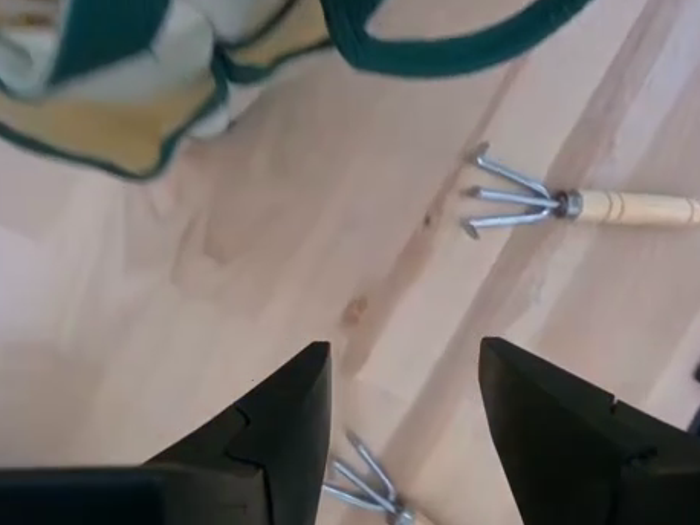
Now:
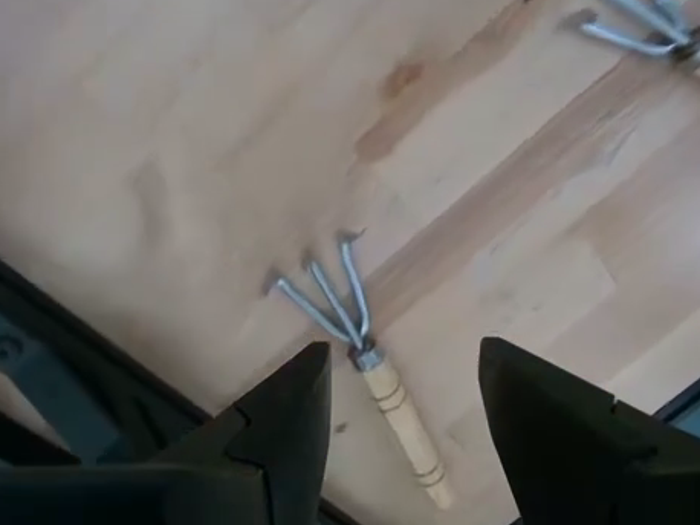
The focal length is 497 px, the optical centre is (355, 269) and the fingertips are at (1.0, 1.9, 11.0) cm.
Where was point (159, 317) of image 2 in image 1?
out of view
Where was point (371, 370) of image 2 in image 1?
out of view
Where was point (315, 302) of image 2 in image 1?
[347, 489]
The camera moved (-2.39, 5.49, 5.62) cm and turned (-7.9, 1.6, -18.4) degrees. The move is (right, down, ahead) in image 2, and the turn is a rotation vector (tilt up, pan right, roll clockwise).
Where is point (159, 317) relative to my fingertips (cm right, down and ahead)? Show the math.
Same point in image 1: out of view, so can't triangulate
Depth: about 19.3 cm
Right of the camera = (x - centre x) * depth / focal length = (159 - 355) * 19.3 / 497 = -7.6 cm
Down from the camera = (y - centre y) * depth / focal length = (317 - 269) * 19.3 / 497 = 1.9 cm
Offset = (right, down, depth) - fingertips = (-7.6, 1.9, 19.3) - (1.0, 1.9, 11.0) = (-8.6, 0.0, 8.3) cm
Between the fingers? no
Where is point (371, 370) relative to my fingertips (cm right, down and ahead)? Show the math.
Same point in image 1: out of view, so can't triangulate
Depth: about 21.7 cm
Right of the camera = (x - centre x) * depth / focal length = (371 - 355) * 21.7 / 497 = 0.7 cm
Down from the camera = (y - centre y) * depth / focal length = (370 - 269) * 21.7 / 497 = 4.4 cm
Offset = (right, down, depth) - fingertips = (0.7, 4.4, 21.7) - (1.0, 1.9, 11.0) = (-0.3, 2.5, 10.7) cm
Between the fingers? no
